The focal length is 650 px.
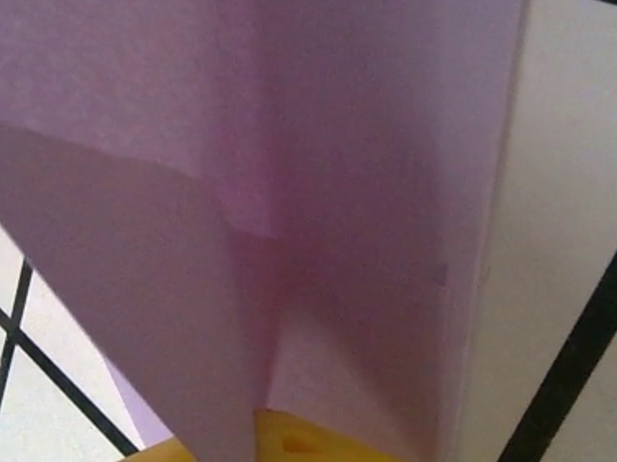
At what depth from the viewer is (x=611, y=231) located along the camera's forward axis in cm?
7.5

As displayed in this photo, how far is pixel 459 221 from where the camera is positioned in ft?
0.271

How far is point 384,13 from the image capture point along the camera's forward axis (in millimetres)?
79

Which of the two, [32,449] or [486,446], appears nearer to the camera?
[486,446]

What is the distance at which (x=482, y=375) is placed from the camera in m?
0.084

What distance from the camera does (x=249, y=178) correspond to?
8.8 cm

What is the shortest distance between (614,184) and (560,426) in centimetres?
2.9

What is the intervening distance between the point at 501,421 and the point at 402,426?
0.042ft

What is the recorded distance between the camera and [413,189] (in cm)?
8.3

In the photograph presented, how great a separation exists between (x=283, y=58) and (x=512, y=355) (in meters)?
0.047

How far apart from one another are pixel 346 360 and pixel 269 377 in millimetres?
12

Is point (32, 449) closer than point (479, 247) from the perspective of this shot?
No

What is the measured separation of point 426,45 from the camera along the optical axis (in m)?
0.079

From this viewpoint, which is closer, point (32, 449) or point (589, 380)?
point (589, 380)

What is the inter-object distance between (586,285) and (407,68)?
32mm

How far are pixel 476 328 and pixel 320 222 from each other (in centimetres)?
2.4

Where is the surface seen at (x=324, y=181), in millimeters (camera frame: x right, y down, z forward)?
(2, -7, 86)

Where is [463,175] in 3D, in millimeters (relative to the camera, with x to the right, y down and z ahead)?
(19, -7, 81)

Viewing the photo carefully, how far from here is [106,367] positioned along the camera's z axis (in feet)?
0.411

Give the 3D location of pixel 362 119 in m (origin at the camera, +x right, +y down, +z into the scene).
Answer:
(0.007, -0.014, 0.083)

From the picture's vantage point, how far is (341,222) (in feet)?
0.286
